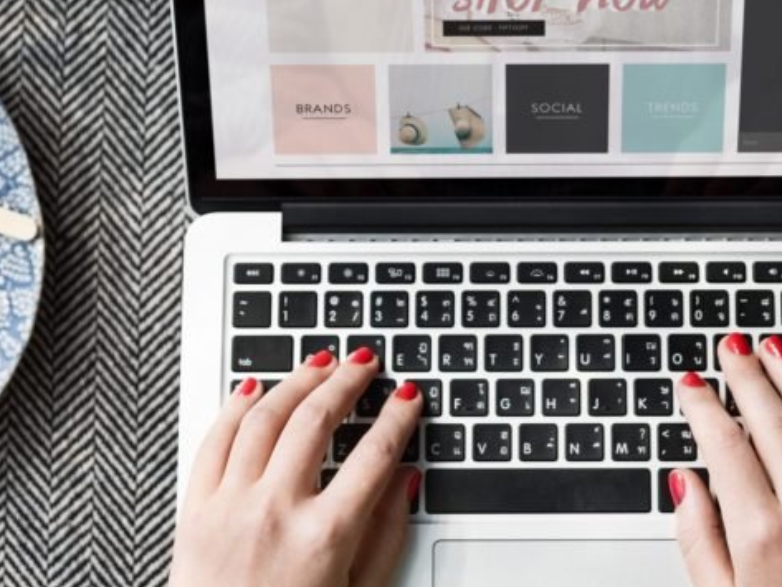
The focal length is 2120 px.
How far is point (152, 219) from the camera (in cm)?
100.6
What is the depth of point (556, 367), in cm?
86.5
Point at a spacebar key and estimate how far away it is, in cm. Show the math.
Position in the image: (536, 491)
Opposite edges: (424, 491), (652, 491)
Size in the image = 652 - 424 = 228 px
True size ≈ 9.2 cm
Depth = focal length × true size / size in the image = 2120 × 9.2 / 228 = 85.5 cm
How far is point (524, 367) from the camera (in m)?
0.865
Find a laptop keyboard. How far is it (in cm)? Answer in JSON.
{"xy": [554, 357], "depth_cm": 86.6}
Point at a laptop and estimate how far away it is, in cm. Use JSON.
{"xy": [561, 171], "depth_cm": 86.4}
